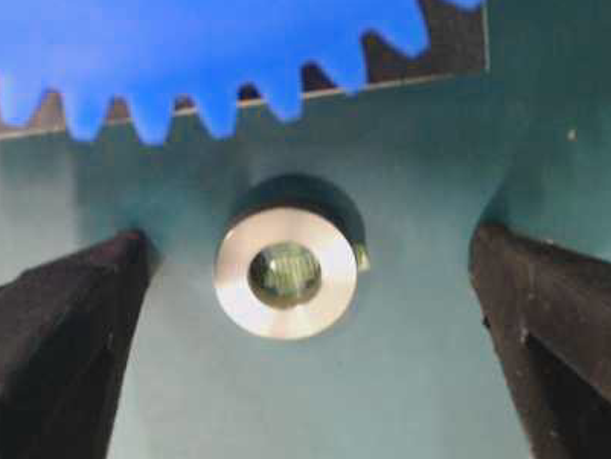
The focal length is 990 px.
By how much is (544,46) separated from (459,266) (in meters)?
0.039

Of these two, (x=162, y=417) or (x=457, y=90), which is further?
(x=162, y=417)

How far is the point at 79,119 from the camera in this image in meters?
0.093

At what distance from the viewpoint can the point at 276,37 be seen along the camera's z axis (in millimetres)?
90

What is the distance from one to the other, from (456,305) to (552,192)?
2.5cm

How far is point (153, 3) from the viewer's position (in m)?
0.088

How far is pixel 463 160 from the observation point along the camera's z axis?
163 mm

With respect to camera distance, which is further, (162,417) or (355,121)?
(162,417)

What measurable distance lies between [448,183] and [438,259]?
0.045 feet

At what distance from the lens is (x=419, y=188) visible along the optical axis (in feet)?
0.540

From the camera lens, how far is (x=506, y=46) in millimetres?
156

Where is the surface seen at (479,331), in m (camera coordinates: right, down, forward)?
(0.030, 0.018, 0.176)

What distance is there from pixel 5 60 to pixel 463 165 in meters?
0.091

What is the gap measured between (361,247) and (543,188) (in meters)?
0.031

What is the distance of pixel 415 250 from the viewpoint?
0.554ft

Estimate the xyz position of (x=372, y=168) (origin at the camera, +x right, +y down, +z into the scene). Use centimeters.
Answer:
(1.1, -1.0, 16.3)

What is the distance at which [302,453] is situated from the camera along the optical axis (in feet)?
0.604

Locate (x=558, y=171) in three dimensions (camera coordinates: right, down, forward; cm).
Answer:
(4.1, -0.9, 16.4)

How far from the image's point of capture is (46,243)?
0.166 meters
